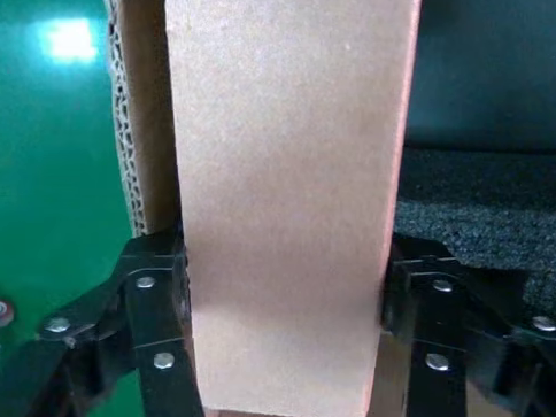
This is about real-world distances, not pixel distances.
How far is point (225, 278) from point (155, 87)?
5.9cm

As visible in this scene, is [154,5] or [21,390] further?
[154,5]

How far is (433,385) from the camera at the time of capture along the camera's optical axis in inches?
3.71

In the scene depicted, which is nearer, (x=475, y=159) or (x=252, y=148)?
(x=252, y=148)

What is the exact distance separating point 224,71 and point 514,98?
0.984ft

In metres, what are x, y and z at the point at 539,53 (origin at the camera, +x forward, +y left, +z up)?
(0.346, -0.173, 0.104)

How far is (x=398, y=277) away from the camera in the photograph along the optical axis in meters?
0.139

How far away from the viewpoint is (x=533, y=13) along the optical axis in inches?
13.26

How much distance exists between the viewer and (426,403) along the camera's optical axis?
9.0cm

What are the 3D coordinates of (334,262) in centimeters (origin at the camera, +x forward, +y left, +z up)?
(13.8, -1.5, -1.5)

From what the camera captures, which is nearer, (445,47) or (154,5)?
(154,5)

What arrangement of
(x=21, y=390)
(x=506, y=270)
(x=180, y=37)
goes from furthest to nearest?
(x=506, y=270)
(x=180, y=37)
(x=21, y=390)

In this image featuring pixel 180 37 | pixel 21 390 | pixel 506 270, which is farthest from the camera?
pixel 506 270

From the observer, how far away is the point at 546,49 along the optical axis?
0.345m

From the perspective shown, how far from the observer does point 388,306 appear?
0.470ft

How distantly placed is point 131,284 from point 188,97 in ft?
0.159

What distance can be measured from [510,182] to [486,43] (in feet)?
0.319

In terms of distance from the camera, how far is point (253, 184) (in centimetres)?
13.2

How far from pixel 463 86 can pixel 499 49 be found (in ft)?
0.103

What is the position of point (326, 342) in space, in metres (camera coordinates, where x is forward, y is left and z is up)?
(0.148, -0.014, -0.039)

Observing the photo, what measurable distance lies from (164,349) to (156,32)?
0.089 metres

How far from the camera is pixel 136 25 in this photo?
13.0 cm

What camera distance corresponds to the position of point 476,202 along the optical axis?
30.3 centimetres
